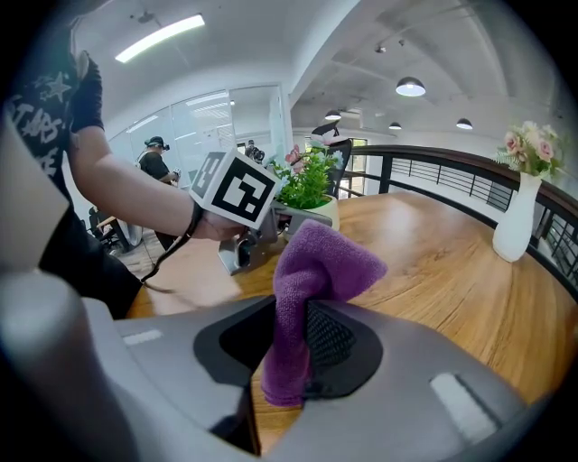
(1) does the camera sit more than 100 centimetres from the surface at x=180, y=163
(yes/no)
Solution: Yes
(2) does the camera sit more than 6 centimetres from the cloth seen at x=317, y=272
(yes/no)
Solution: Yes
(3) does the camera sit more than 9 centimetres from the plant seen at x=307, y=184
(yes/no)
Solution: Yes
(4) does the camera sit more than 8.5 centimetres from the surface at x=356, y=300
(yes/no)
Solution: Yes
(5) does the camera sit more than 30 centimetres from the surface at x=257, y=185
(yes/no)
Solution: No
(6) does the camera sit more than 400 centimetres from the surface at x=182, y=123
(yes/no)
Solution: No
